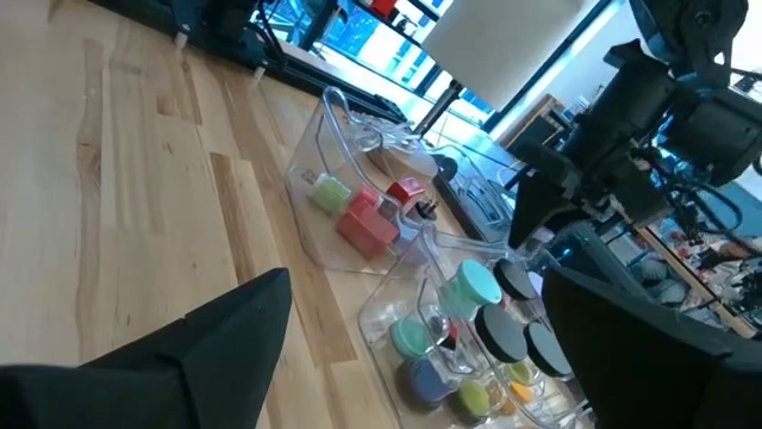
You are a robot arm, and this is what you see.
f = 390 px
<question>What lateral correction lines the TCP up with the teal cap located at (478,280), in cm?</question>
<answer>About 6.2 cm right, I think.</answer>
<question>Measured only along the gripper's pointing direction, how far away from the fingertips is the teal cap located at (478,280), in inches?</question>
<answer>About 7.1 in along the axis.</answer>
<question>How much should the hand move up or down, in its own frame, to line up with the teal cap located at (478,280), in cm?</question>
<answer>Move 10.5 cm down.</answer>
